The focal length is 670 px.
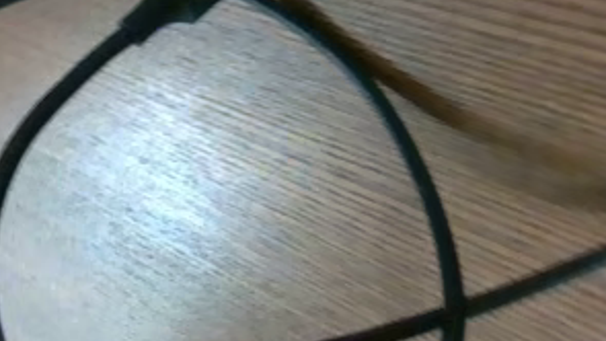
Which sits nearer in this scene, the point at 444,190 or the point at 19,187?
the point at 444,190

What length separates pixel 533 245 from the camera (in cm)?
15.1

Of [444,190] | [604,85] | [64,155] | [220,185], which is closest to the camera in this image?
[604,85]

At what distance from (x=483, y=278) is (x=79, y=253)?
155 mm

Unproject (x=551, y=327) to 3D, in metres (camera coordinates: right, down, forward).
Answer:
(0.053, 0.034, 0.156)

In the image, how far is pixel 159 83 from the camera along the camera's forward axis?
0.19 m

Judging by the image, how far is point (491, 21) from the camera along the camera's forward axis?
0.14 meters

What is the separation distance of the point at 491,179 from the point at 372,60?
3.6cm

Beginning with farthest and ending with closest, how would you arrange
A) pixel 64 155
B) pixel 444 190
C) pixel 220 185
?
pixel 64 155 > pixel 220 185 > pixel 444 190

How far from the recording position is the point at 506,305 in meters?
0.16

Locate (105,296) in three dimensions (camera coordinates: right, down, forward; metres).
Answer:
(-0.076, 0.049, 0.250)

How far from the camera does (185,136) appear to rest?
19.5cm

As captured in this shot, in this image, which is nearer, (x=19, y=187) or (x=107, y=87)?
(x=107, y=87)

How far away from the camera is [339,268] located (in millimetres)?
182

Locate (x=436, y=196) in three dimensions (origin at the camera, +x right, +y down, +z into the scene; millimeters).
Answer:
(29, 6, 157)

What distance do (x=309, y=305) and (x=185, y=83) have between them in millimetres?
72

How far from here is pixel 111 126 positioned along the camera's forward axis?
0.21 m

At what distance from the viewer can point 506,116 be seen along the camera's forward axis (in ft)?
0.47

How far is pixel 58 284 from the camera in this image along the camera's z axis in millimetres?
267

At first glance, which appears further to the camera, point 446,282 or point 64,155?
point 64,155

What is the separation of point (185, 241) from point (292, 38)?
8.1cm

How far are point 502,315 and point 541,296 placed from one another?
0.035 ft

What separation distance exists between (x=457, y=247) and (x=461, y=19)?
0.05 m
